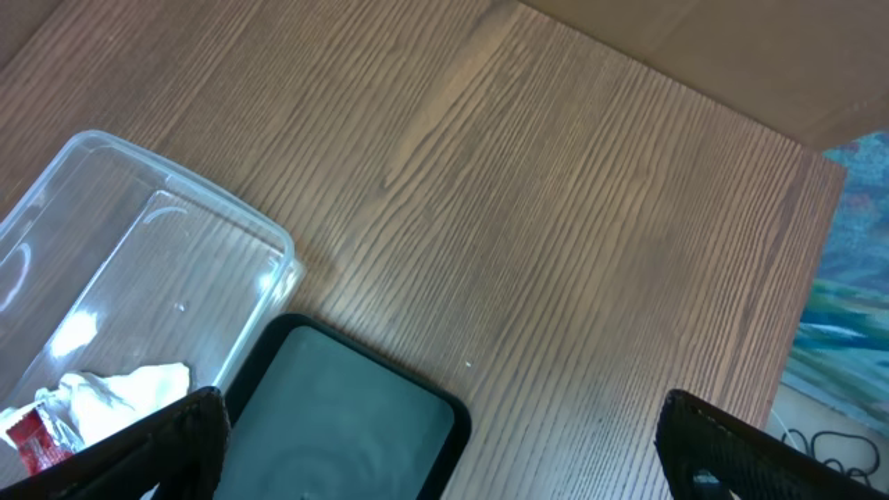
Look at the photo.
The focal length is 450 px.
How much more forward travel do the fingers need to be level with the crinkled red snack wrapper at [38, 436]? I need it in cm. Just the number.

19.1

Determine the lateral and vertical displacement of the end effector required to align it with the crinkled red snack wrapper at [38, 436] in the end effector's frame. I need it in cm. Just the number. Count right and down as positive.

[-32.7, 21.8]

